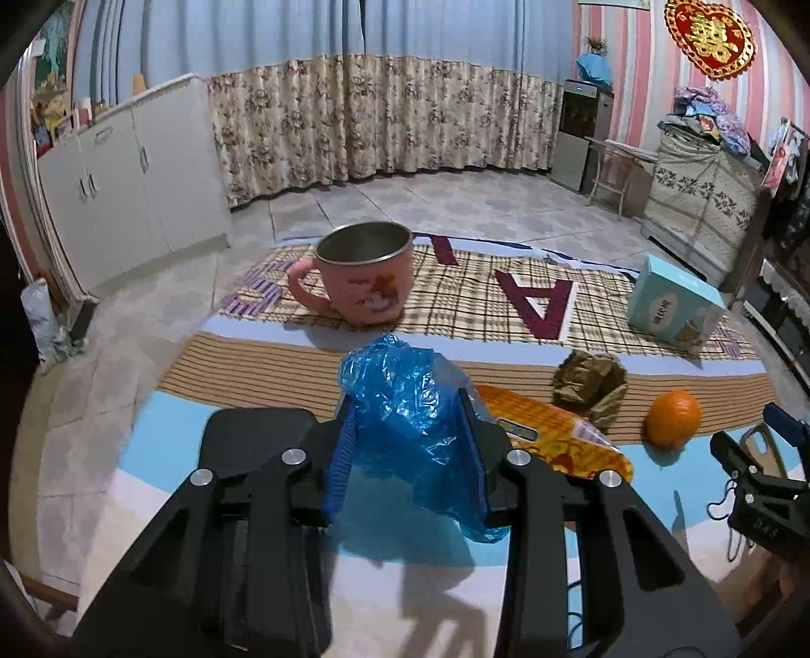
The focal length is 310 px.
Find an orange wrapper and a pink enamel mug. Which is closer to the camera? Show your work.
Orange wrapper: at (555, 435), depth ≈ 17.0 cm
Pink enamel mug: at (364, 263), depth ≈ 21.5 cm
Depths: 17.0 < 21.5
Closer to the camera: orange wrapper
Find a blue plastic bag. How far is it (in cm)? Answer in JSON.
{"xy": [403, 389], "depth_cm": 10.8}
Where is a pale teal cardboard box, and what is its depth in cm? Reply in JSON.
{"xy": [671, 304], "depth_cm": 23.7}
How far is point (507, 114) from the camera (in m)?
2.100
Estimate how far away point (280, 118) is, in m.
1.579
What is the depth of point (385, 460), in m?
0.103
